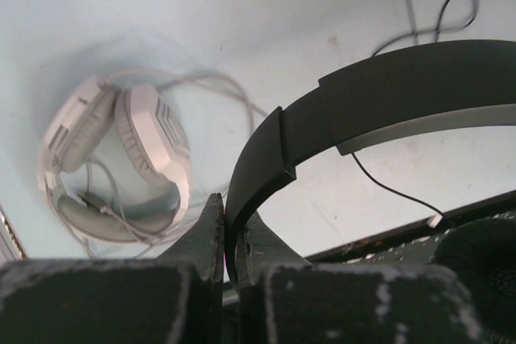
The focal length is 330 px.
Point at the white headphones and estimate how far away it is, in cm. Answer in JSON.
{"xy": [99, 104], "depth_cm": 34.6}
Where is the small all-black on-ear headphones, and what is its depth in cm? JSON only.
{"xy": [443, 86], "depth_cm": 6.9}
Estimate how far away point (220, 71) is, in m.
0.417
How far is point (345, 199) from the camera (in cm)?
45.2
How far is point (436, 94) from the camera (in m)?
0.068
